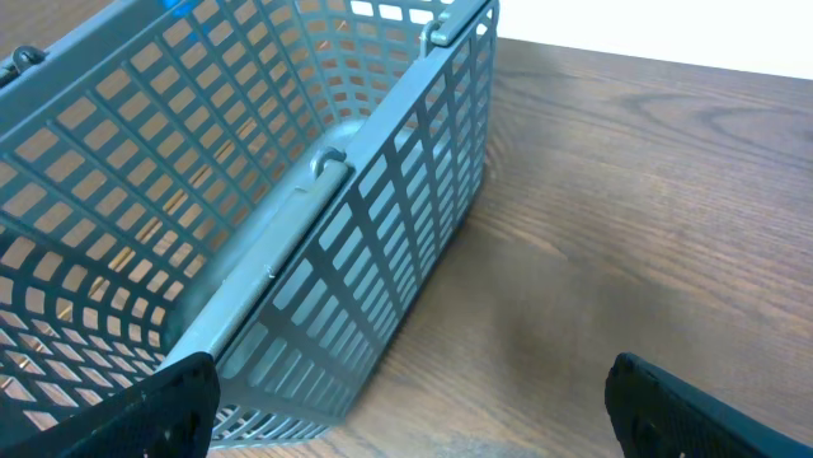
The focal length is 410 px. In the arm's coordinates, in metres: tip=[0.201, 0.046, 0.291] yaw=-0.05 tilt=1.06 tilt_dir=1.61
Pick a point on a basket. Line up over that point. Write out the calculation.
Basket: pixel (244, 138)
Spot straight below the gripper: below the image
Error right in the image ≈ -0.217 m
Error up in the image ≈ 0.312 m
Image right, in the arm's axes = (cos(yaw), sin(yaw)) = (cos(-0.05), sin(-0.05)) = (0.999, -0.050)
Image up, in the arm's axes = (-sin(yaw), cos(yaw)) = (0.050, 0.999)
Move = error right * image right + error up * image up = -0.217 * (0.999, -0.050) + 0.312 * (0.050, 0.999) = (-0.201, 0.323) m
Target = tip + move = (0.201, 0.046) + (-0.201, 0.323) = (0.000, 0.369) m
Distance to move = sqrt((-0.201)^2 + 0.323^2) = 0.380 m
Already lined up (within 0.02 m)? 0.380 >= 0.02, so no
